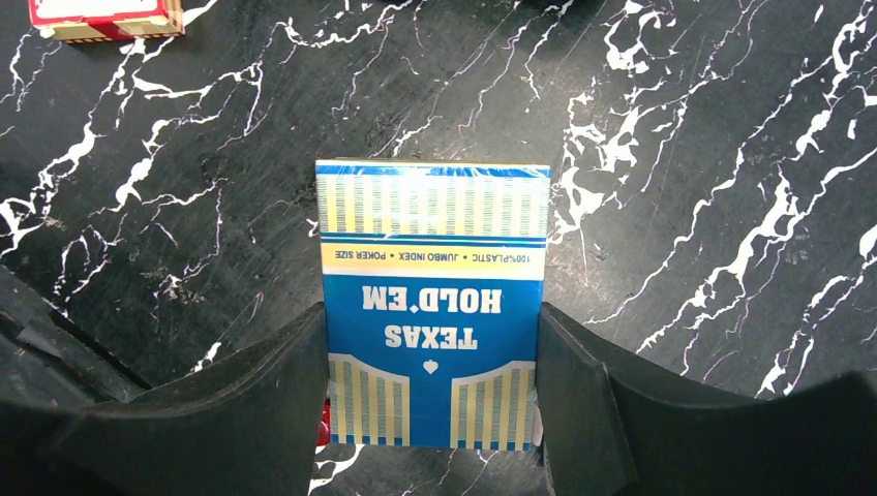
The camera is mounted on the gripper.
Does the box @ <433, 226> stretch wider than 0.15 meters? nope
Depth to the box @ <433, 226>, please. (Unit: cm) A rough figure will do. 13 centimeters
